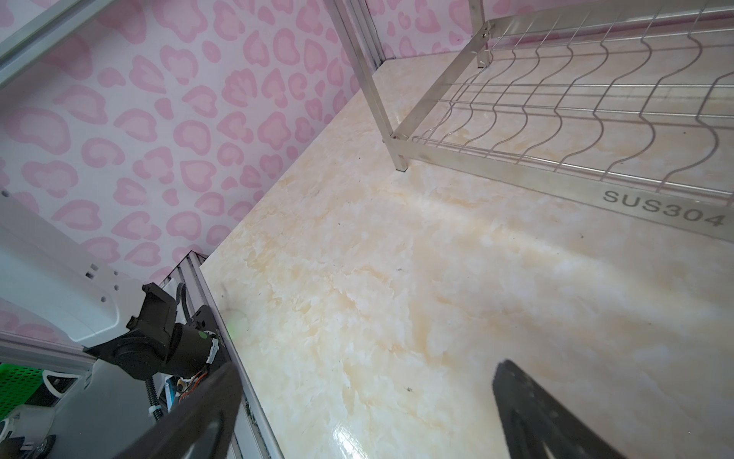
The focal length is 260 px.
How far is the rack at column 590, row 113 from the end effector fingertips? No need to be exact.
The rack at column 590, row 113 is 43 centimeters away.

